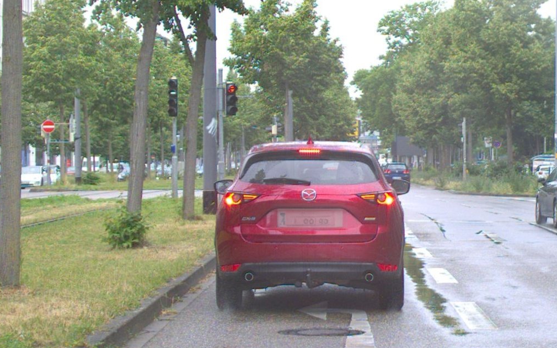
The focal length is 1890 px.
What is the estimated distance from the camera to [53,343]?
43.9 ft

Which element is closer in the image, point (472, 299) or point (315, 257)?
point (315, 257)

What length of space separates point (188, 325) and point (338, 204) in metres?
1.81

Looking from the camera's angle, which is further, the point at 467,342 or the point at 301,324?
the point at 301,324

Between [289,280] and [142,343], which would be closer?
[142,343]

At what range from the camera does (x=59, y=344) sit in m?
13.3

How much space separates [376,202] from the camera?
17423 mm

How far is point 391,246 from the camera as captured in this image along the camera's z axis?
57.0 feet

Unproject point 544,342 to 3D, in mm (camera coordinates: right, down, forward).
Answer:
(2165, 1368, 15314)

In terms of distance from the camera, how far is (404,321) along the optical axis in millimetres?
17521

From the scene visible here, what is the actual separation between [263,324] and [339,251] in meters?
1.03

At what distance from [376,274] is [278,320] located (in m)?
1.00

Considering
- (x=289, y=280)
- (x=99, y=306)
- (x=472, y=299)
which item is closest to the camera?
(x=99, y=306)

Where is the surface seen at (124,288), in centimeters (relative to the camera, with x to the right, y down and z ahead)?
(-149, 110, 1841)

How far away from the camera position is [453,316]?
17.4 m

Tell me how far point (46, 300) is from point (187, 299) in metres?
1.95

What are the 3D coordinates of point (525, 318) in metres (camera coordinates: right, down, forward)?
(2.32, 1.35, 17.65)

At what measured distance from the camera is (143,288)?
1853 centimetres

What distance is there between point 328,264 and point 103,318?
2.79 meters

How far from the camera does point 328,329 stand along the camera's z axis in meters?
16.4

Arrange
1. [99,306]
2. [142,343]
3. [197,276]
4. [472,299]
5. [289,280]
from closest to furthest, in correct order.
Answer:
[142,343] < [99,306] < [289,280] < [472,299] < [197,276]

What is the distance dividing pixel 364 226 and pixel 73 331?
419 centimetres

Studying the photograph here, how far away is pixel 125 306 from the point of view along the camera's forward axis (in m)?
16.4
